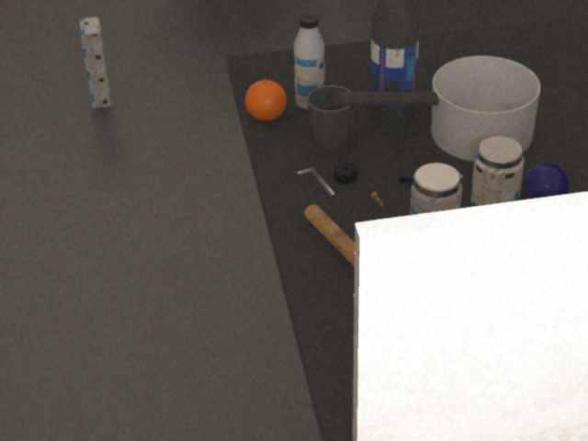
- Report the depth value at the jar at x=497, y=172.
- 1.67 m
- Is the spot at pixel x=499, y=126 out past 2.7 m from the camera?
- No
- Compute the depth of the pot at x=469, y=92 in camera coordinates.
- 1.93 m
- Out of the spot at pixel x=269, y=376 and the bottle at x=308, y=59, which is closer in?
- The bottle at x=308, y=59
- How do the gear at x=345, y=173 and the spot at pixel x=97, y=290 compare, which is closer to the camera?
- The gear at x=345, y=173
